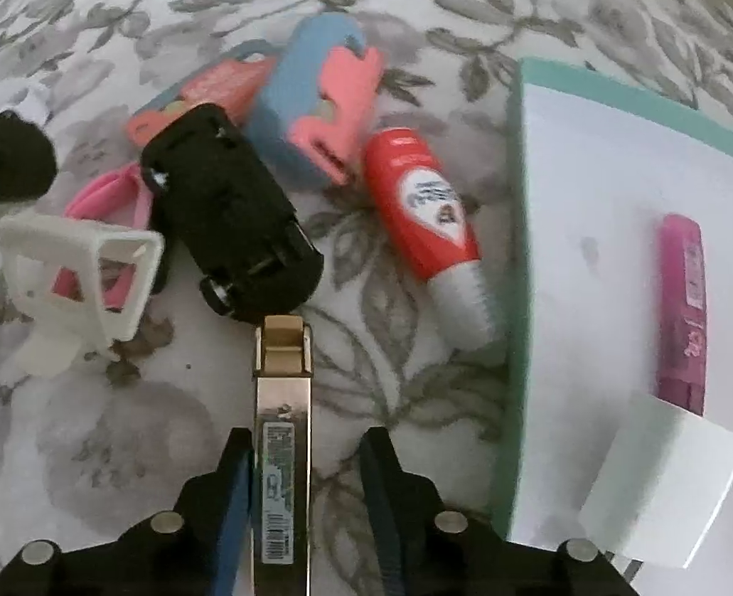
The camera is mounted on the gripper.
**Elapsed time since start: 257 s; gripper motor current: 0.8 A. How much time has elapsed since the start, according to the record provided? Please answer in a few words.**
257 seconds

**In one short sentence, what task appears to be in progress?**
The gripper appears to be picking up a slender object from a cluttered, floral-patterned surface.

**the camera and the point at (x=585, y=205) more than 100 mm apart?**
yes

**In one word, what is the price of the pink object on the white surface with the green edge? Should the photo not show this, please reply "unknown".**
Unknown

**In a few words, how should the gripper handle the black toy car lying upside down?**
Grasp its sides gently.

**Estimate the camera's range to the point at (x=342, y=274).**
approximately 142 mm

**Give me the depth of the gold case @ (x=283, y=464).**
approximately 107 mm

